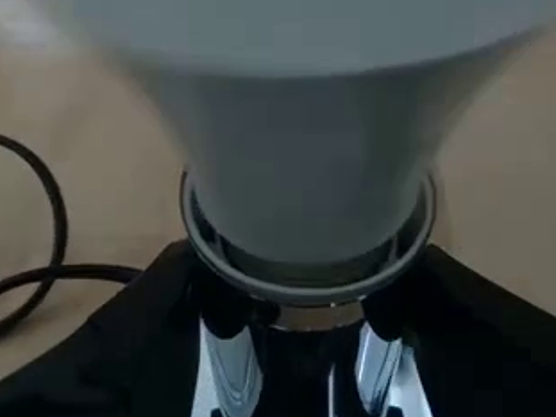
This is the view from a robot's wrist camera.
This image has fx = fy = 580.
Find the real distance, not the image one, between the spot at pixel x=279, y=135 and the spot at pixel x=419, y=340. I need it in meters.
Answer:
0.056
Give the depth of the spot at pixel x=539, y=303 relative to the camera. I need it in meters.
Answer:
0.165
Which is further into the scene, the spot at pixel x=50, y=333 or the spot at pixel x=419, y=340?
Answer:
spot at pixel x=50, y=333
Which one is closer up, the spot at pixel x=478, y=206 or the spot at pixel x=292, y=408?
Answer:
spot at pixel x=292, y=408
